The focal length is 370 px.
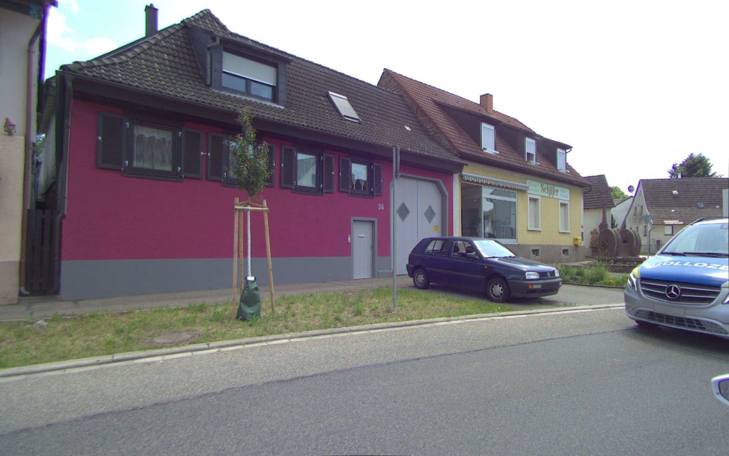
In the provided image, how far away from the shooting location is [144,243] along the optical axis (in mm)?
8781

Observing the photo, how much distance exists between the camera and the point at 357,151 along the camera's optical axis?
12.6 meters

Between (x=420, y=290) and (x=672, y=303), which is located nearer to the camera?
(x=672, y=303)

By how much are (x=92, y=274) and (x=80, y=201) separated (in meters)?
1.52

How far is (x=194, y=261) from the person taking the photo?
9468 millimetres

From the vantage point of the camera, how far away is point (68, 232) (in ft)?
25.9

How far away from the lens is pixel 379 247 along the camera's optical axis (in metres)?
13.3

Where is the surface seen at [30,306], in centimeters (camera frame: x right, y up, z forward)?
(-604, -130, 671)

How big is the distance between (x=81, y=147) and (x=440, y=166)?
37.9 feet

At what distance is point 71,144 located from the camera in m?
7.94

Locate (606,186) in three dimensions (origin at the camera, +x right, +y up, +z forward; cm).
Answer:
(1895, 340, 2962)

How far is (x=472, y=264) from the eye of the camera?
8.91m

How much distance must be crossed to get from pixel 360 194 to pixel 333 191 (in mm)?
1116

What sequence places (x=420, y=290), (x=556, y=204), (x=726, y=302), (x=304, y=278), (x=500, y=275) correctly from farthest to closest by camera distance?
1. (x=556, y=204)
2. (x=304, y=278)
3. (x=420, y=290)
4. (x=500, y=275)
5. (x=726, y=302)

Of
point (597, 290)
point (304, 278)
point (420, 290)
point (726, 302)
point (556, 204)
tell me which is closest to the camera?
point (726, 302)

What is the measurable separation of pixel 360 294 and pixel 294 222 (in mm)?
3808

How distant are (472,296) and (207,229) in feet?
22.3

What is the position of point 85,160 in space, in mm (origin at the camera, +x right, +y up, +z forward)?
(-6103, 1469, 8089)

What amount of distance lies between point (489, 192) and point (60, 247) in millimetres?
19158

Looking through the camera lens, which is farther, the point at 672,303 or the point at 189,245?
the point at 189,245

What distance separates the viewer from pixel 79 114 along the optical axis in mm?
8035

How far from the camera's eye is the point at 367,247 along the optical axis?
43.5ft

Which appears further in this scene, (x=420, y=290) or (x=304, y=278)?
(x=304, y=278)
